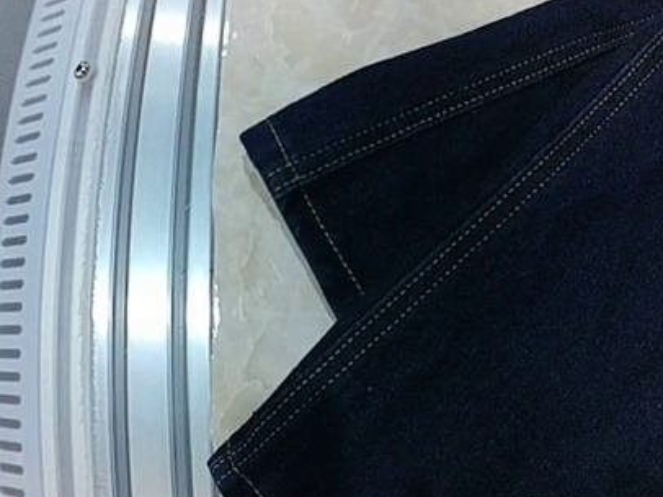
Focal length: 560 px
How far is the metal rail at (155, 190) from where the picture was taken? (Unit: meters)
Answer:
0.236 m
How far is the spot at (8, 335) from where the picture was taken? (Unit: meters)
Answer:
0.236 m
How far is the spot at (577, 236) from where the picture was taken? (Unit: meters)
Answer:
0.182 m
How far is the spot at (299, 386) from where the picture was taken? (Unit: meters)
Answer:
0.186 m
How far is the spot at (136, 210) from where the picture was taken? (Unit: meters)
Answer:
0.235 m
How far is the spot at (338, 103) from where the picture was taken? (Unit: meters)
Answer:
0.210 m
